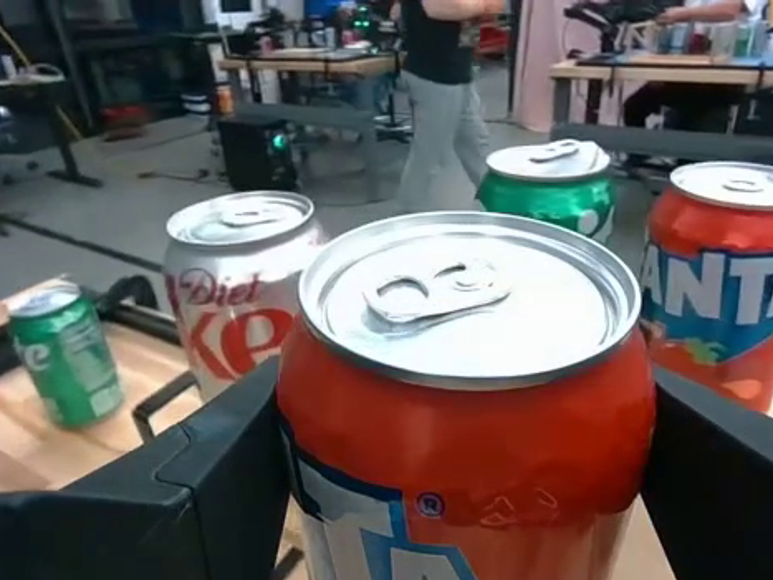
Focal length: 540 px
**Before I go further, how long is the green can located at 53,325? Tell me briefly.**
Estimated 12.6 cm.

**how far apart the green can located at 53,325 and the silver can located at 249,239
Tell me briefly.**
Looks like 36.9 cm.

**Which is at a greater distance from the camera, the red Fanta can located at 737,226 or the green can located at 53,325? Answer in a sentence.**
The green can is the farther one.

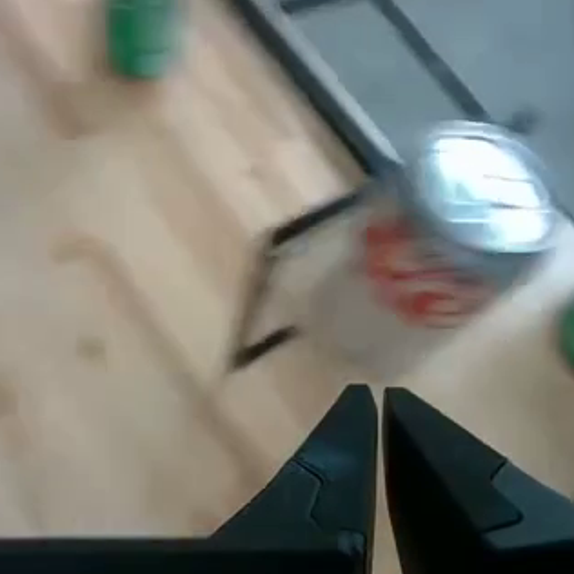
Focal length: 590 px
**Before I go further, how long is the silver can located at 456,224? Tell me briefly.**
Estimated 12.1 cm.

